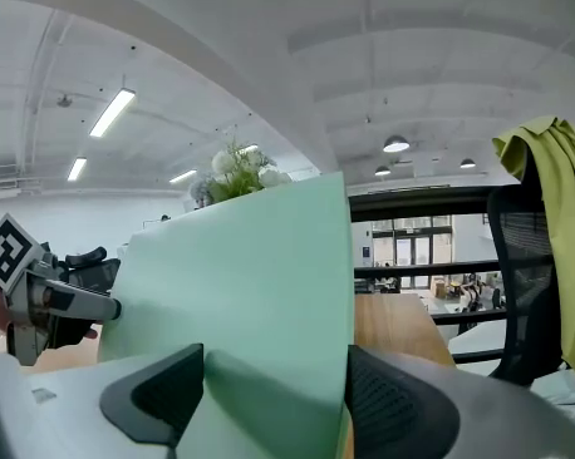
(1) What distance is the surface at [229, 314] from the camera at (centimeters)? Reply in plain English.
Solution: The camera is separated from the surface at [229, 314] by 9.1cm.
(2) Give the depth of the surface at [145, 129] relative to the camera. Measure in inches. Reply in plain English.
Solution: In this image, the depth of the surface at [145, 129] is roughly 134.7in.
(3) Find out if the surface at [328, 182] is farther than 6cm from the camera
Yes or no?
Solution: yes
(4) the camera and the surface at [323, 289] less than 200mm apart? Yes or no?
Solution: yes
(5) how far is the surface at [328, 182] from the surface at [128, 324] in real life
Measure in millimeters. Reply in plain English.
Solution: The distance of the surface at [128, 324] from the surface at [328, 182] is about 186mm.
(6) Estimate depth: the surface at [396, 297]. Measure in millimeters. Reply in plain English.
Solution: From the viewpoint of this photo, the surface at [396, 297] is 428mm away.
